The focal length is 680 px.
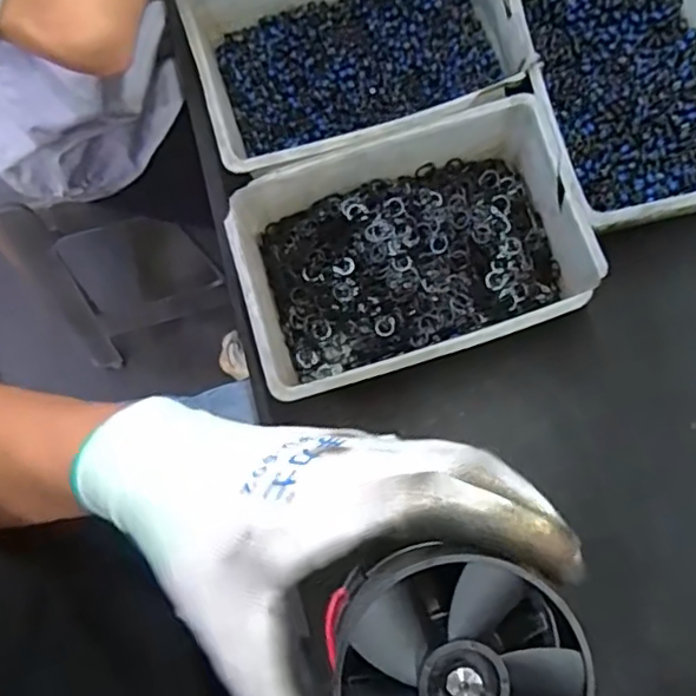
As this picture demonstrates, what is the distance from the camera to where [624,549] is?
0.407 metres

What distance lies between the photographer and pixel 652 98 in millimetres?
474

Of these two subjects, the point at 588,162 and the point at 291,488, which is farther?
the point at 588,162

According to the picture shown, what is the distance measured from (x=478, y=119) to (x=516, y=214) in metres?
0.063

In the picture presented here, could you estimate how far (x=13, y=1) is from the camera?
365 mm

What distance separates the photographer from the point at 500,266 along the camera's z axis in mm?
439

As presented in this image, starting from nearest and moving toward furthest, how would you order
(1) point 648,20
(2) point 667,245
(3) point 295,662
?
(3) point 295,662 < (2) point 667,245 < (1) point 648,20

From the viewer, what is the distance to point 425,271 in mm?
439

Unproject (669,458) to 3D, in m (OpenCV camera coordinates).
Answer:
(0.202, 0.071, 0.420)

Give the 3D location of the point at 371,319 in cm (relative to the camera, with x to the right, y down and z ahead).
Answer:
(1.5, -1.6, 44.0)

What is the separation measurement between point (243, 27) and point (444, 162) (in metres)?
0.175

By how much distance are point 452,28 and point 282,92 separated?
127mm

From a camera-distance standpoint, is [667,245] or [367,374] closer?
[367,374]

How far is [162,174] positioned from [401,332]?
1.368 ft

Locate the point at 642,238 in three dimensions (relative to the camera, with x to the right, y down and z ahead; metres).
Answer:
(0.191, -0.068, 0.446)

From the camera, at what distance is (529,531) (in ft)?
0.618

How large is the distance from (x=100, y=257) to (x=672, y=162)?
1.134 metres

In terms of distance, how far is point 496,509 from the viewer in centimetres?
19.5

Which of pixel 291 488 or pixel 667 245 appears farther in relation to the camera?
pixel 667 245

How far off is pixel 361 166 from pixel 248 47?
0.132 meters

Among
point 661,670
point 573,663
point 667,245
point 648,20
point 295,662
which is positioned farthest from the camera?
point 648,20

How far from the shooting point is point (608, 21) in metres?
0.496

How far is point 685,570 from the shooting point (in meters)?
0.402
